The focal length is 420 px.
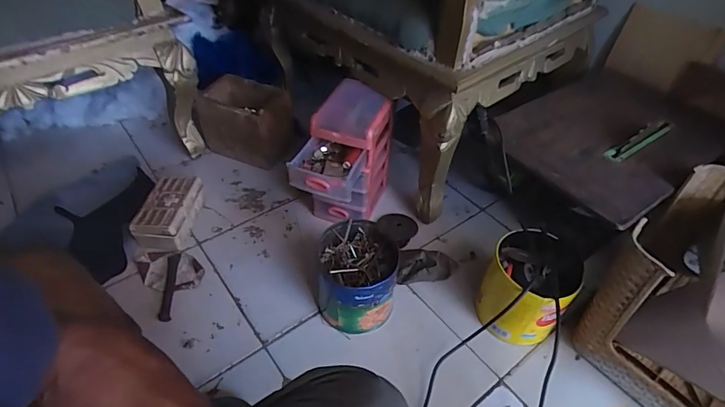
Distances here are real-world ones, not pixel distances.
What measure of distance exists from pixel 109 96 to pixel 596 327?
122.1 centimetres

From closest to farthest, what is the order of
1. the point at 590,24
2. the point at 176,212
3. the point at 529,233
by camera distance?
the point at 529,233 → the point at 176,212 → the point at 590,24

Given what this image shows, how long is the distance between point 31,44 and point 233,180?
456 mm

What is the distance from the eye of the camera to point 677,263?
2.757 ft

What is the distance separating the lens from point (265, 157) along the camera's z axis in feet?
3.46

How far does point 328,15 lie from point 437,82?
31.5 centimetres

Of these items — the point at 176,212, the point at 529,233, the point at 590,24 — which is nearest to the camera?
the point at 529,233

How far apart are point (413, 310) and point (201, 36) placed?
88.0 cm

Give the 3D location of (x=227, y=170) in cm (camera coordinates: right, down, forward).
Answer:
(-33.7, -8.3, 104.5)

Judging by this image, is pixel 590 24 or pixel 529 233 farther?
pixel 590 24

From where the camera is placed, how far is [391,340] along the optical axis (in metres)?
0.77

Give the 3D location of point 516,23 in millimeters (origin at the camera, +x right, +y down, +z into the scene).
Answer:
(315, -369, 857)

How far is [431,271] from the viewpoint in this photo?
826 millimetres

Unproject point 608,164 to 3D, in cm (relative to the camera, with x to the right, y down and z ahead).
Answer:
(45.8, -7.2, 78.0)

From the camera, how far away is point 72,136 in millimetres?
1108

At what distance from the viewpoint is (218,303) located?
800mm

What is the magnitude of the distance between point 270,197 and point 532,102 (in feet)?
2.08

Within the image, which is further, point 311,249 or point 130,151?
point 130,151

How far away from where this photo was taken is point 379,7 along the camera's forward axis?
38.11 inches

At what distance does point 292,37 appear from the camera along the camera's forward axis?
98.6cm

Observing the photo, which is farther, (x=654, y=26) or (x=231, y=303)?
(x=654, y=26)

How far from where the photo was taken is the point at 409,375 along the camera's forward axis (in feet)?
2.44

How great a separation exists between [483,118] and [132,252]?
766 millimetres
